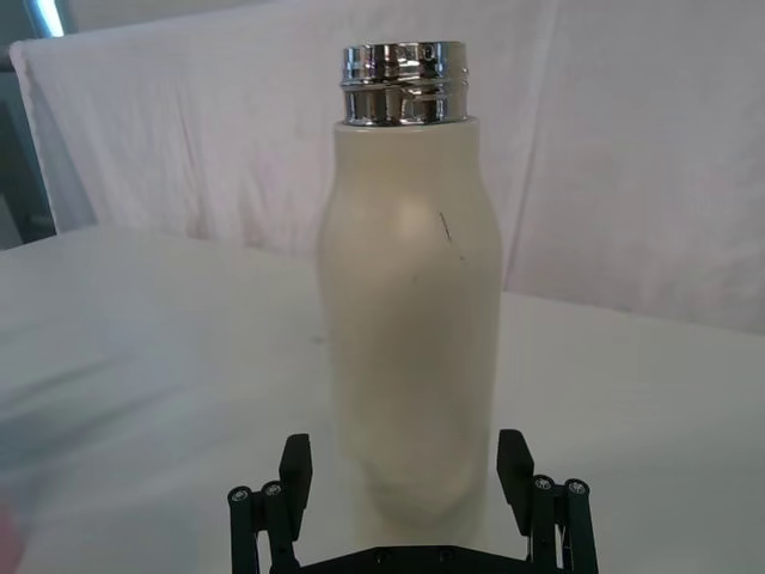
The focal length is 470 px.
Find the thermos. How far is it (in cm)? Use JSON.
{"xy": [409, 311], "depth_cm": 15.0}
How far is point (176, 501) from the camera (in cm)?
26.4
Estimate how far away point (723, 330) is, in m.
0.408
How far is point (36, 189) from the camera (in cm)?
106.3
